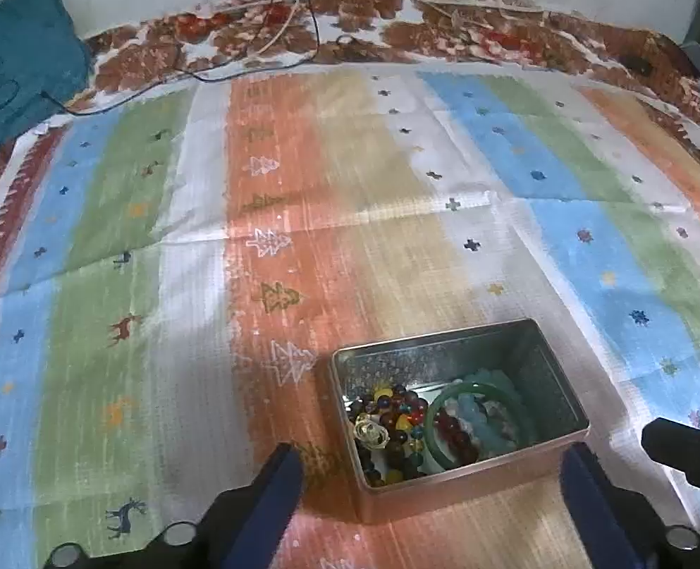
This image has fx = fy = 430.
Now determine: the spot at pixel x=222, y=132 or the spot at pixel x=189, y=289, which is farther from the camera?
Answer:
spot at pixel x=222, y=132
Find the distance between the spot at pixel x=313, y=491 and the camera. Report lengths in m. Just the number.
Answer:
0.25
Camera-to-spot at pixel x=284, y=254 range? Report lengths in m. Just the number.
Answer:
0.40
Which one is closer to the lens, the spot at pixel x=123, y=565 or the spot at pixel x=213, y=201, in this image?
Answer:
spot at pixel x=123, y=565
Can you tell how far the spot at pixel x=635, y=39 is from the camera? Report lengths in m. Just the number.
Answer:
0.87
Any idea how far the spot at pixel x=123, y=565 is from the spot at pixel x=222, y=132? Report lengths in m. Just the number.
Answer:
0.55
